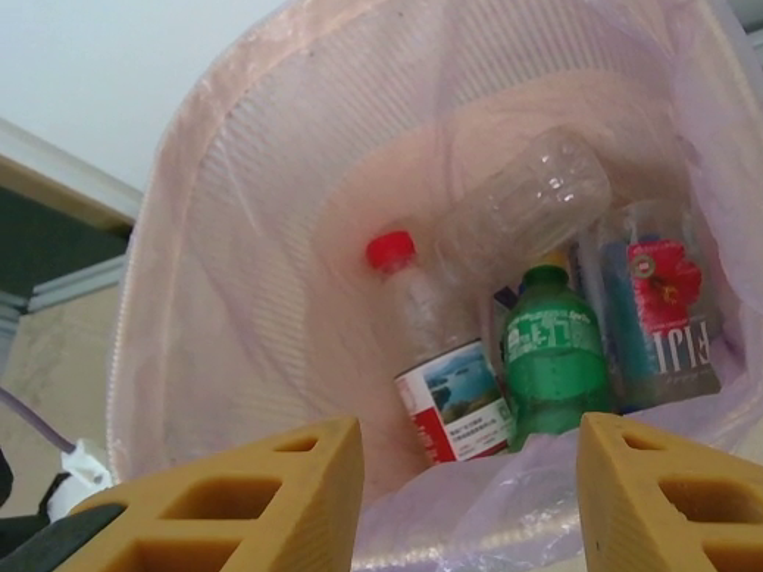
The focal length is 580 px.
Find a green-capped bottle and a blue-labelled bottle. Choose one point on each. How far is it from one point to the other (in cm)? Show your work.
Green-capped bottle: at (552, 346), depth ~ 34.1 cm
Blue-labelled bottle: at (662, 316), depth ~ 32.2 cm
Offset across the image ~ 6.2 cm
Depth offset = 34.1 - 32.2 = 1.9 cm
Total distance = sqrt(offset across the image**2 + depth offset**2) = sqrt(6.2**2 + 1.9**2) = 6.5 cm
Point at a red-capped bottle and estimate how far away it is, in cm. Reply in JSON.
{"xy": [441, 375], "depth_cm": 34.8}
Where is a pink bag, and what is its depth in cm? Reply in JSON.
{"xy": [294, 103], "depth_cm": 31.6}
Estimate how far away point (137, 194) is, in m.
0.777
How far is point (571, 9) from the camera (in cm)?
27.7
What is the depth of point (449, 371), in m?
0.349
